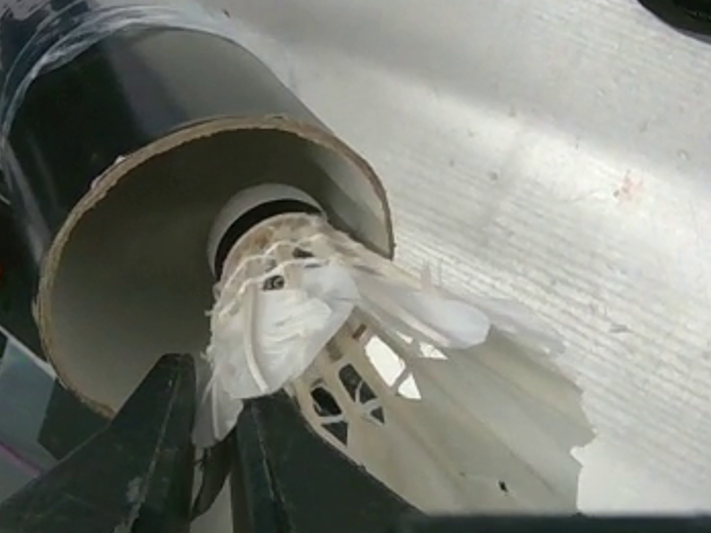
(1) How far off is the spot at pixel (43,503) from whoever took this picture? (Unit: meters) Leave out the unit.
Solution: 0.080
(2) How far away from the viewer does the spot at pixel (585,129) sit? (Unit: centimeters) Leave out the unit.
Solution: 35.9
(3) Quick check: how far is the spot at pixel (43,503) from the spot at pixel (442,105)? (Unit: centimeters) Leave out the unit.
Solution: 32.6
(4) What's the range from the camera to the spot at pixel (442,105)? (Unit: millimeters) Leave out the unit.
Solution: 387
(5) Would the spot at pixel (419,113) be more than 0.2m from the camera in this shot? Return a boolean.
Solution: True
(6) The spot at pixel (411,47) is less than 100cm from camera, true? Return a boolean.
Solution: True
